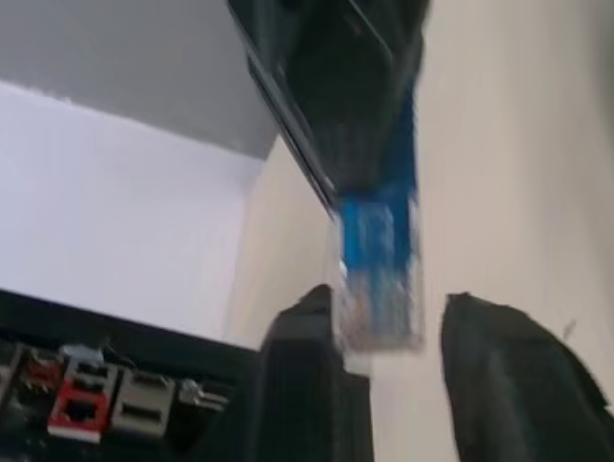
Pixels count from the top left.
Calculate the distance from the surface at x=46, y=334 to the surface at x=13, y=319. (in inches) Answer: approx. 0.6 in
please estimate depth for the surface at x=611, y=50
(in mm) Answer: approx. 180 mm
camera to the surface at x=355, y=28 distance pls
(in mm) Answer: approx. 86 mm
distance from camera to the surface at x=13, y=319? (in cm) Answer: approx. 27.9 cm
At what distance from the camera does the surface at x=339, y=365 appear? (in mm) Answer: approx. 77 mm
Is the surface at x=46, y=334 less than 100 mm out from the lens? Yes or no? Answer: no
